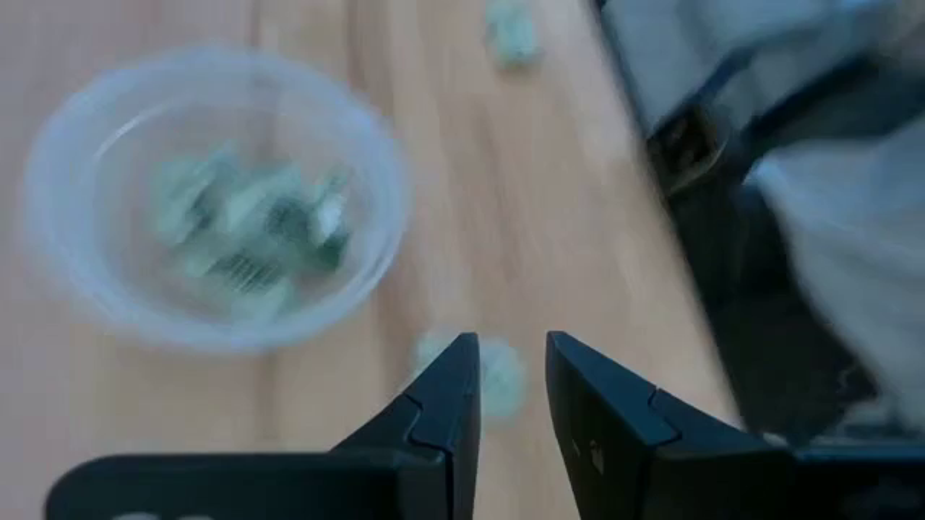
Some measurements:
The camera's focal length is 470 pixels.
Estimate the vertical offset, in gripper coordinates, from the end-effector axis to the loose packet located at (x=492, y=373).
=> Go 5.5 cm down.
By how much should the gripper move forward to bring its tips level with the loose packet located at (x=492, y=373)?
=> Roughly 7.4 cm ahead of the tips.
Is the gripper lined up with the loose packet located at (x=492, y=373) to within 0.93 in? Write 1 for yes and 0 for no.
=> 0
